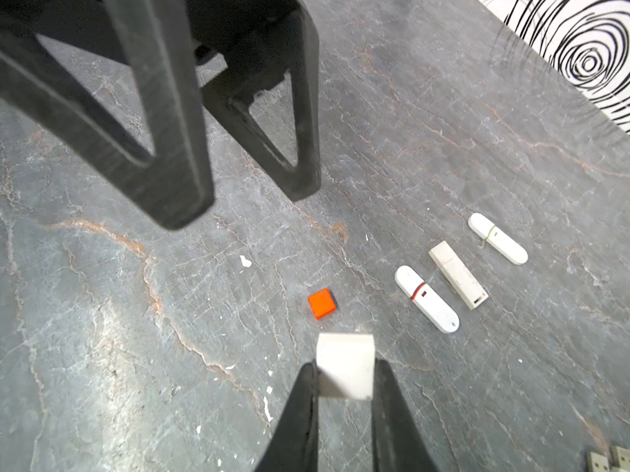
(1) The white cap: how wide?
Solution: 1.8 centimeters
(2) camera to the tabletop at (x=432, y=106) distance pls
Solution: 37.0 centimeters
